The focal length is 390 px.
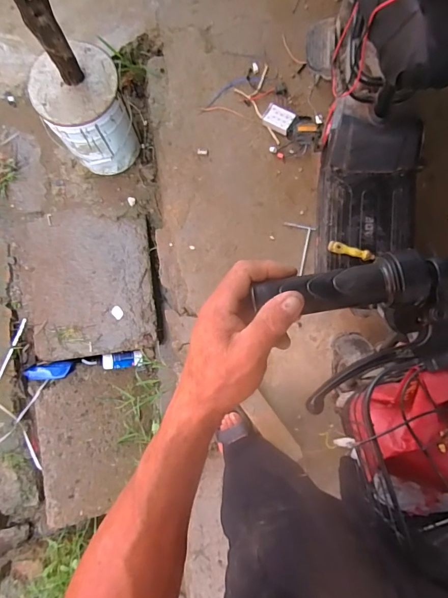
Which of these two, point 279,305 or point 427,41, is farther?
point 427,41

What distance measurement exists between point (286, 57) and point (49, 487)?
1.853 meters

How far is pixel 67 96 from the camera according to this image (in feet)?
4.071

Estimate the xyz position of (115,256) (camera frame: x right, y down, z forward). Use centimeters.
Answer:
(-43.9, -17.0, 157.2)

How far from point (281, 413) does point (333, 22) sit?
48.36 inches

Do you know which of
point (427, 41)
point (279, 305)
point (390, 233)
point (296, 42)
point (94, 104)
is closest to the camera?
point (279, 305)

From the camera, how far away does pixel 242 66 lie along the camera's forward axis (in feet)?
4.643

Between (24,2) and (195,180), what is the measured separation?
663 mm

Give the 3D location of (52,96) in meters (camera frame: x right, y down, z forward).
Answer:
(-0.548, -0.646, 1.241)

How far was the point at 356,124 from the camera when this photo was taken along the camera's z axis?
997 millimetres

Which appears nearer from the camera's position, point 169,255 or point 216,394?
point 216,394

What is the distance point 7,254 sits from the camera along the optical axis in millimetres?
1642

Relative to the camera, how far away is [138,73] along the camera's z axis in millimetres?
1577

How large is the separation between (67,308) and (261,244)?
33.03 inches

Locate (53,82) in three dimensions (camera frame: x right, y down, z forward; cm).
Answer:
(-54.5, -69.2, 124.5)

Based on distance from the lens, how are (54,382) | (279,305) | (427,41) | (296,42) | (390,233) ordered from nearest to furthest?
(279,305), (427,41), (390,233), (296,42), (54,382)

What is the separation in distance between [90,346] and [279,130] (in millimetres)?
1094

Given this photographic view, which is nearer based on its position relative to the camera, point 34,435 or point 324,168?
point 324,168

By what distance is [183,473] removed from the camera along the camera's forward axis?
0.316 meters

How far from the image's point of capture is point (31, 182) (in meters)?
1.643

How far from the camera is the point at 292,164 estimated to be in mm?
1374

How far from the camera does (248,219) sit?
1405 mm

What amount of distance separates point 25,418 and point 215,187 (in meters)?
1.199
